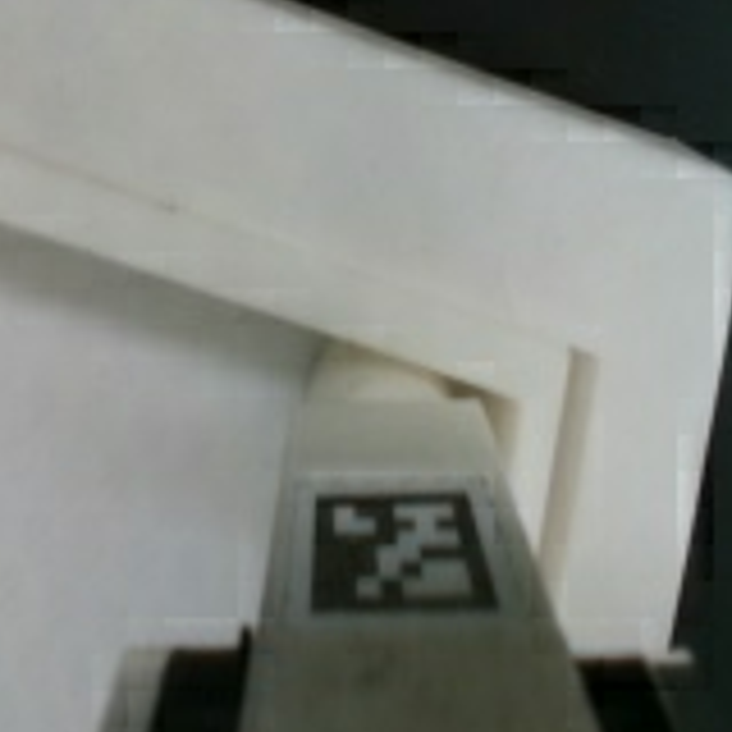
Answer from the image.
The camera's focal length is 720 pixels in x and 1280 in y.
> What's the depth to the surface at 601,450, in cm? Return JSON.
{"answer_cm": 12.0}
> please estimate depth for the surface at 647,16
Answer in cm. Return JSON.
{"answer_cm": 13.6}
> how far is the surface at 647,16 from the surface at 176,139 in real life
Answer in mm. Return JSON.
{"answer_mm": 88}
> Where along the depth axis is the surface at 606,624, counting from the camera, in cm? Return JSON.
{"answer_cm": 12.6}
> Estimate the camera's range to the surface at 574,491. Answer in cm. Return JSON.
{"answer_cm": 12.1}
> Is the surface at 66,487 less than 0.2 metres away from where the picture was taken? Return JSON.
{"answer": true}
